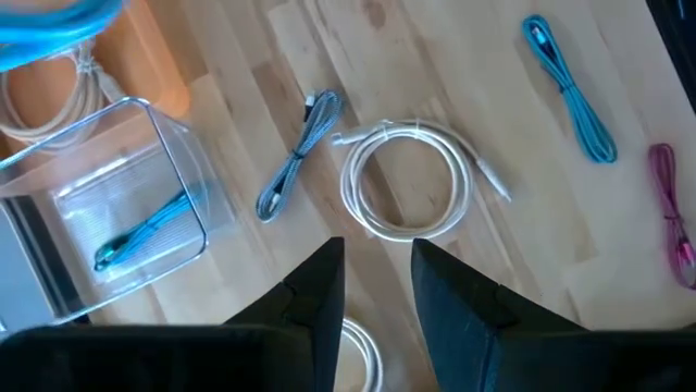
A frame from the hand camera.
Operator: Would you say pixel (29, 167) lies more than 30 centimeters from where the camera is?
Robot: yes
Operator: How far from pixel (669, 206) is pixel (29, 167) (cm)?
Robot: 71.6
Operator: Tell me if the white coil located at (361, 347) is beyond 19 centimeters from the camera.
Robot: yes
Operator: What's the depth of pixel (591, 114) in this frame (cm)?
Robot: 36.3
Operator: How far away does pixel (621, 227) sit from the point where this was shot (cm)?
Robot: 37.8
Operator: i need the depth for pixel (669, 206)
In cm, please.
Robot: 36.9
